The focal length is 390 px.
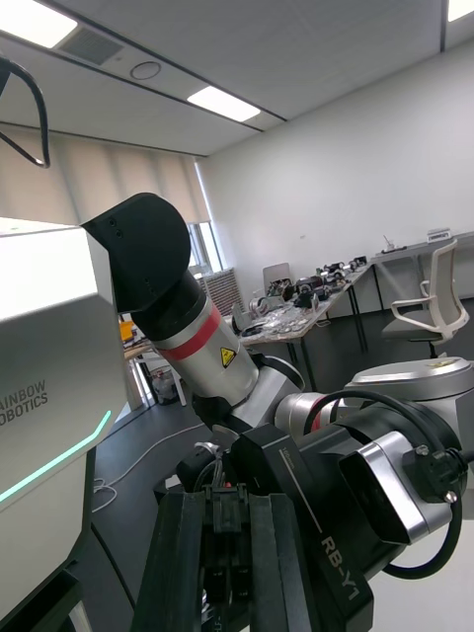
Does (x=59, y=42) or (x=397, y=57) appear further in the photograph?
(x=397, y=57)

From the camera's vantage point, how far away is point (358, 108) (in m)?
4.36

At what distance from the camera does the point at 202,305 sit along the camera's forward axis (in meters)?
0.43

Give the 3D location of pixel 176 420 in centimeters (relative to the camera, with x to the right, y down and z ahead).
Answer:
(-47.8, 89.2, 335.7)

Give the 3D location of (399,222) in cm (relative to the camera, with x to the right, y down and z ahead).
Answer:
(193.4, -109.0, 445.3)

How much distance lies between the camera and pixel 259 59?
10.523 feet

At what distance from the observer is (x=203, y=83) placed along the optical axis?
132.18 inches

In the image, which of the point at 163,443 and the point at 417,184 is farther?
the point at 417,184

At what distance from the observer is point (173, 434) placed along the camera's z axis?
308.0 cm

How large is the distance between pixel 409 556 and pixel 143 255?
0.64 meters

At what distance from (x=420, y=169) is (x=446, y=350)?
218.2cm

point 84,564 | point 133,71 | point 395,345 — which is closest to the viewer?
point 84,564

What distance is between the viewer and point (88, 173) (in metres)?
3.90

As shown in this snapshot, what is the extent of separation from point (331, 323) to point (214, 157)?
9.076 ft

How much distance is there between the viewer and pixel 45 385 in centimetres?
24.4

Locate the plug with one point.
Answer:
[228,492]

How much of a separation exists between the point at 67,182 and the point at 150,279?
3.85 m

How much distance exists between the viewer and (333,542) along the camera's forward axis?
0.669ft
